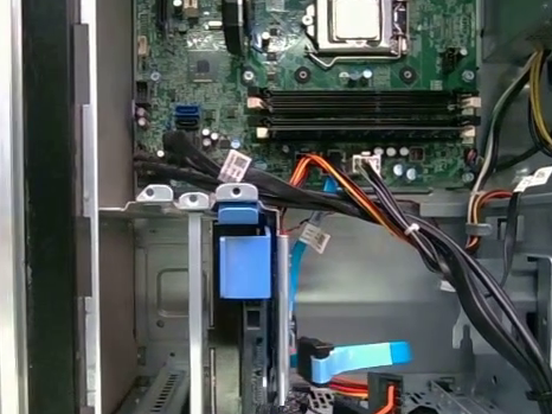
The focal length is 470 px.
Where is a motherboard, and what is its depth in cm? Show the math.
Pixel: (278, 56)
Opposite edges: (136, 70), (475, 70)
Size in pixels = 475 - 136 = 339 px
Actual size ~ 24.3 cm
Depth = focal length * actual size / size in pixels = 470 * 24.3 / 339 = 33.7 cm
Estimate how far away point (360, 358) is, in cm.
16.2
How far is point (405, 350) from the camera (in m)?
0.180
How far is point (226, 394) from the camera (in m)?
0.203
